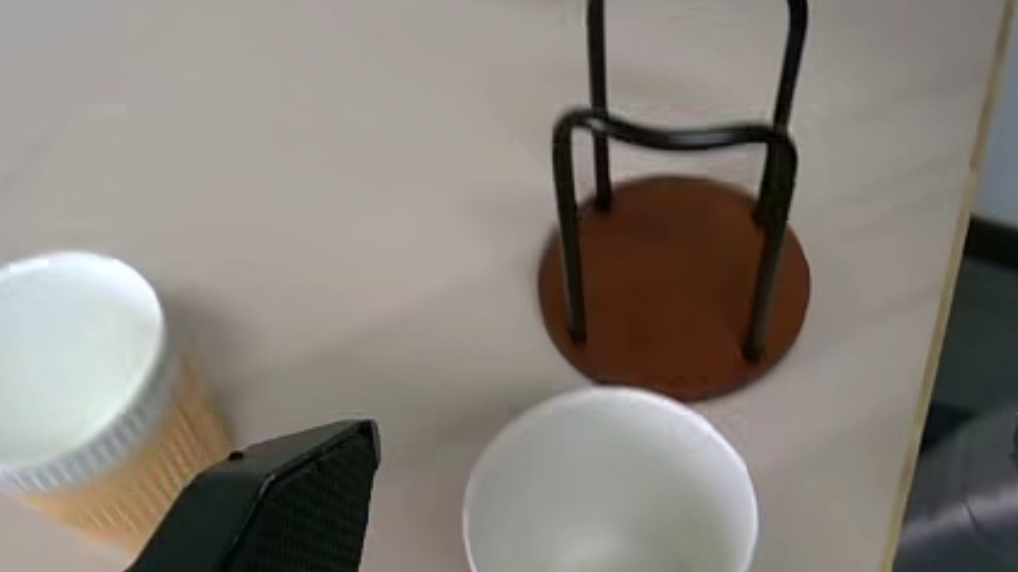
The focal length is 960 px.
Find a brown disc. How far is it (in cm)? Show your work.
Position in the image: (670, 260)
Edge pixels: (544, 256), (802, 313)
Span in the image = √((802 − 544)² + (313 − 256)²) = 264 px
Physical span ≈ 10.5 cm
Distance from the camera = focal length × physical span / span in the image = 960 × 10.5 / 264 = 38.2 cm
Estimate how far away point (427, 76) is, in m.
0.447
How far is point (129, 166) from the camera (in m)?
0.431
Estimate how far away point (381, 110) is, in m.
0.438
